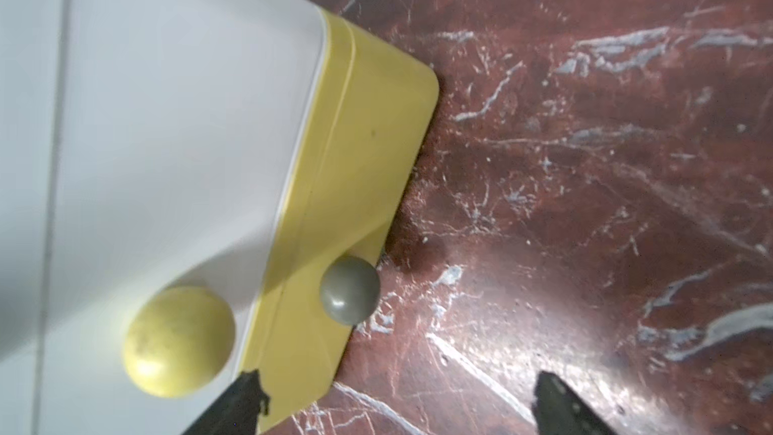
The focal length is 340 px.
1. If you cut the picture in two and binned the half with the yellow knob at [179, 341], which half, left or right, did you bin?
left
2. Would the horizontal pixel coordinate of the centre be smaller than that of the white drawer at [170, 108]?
no
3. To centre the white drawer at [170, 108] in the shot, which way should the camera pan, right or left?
left
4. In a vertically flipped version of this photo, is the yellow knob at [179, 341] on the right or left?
left
